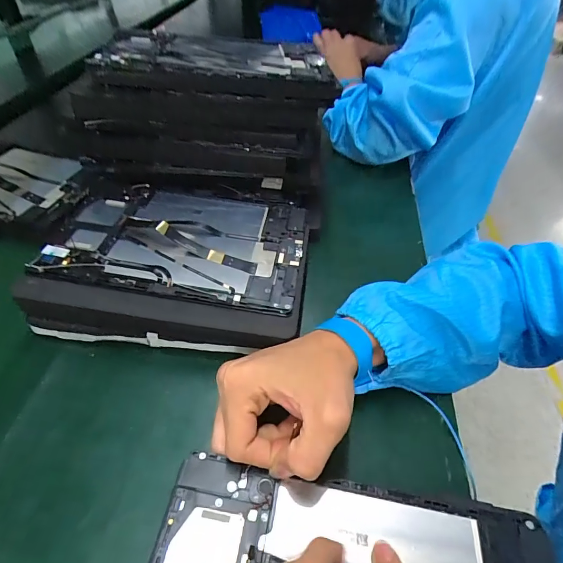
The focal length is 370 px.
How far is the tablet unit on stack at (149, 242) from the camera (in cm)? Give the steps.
Opposite edges: (41, 248), (299, 290)
True size ~ 26.5 cm
Apparent size = sqrt((299 - 41)**2 + (290 - 248)**2) = 261 px
Depth = focal length * true size / apparent size = 370 * 26.5 / 261 = 37.6 cm
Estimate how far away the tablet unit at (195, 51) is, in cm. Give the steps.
Opposite edges: (95, 53), (328, 67)
True size ~ 25.4 cm
Apparent size = sqrt((328 - 95)**2 + (67 - 53)**2) = 233 px
Depth = focal length * true size / apparent size = 370 * 25.4 / 233 = 40.3 cm
